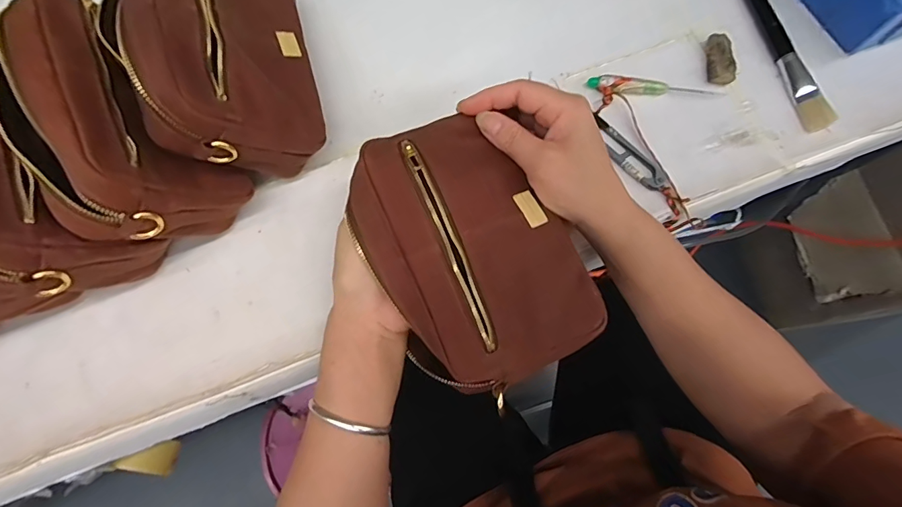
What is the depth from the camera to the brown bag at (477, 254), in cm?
30.7
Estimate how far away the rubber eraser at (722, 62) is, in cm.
40.9
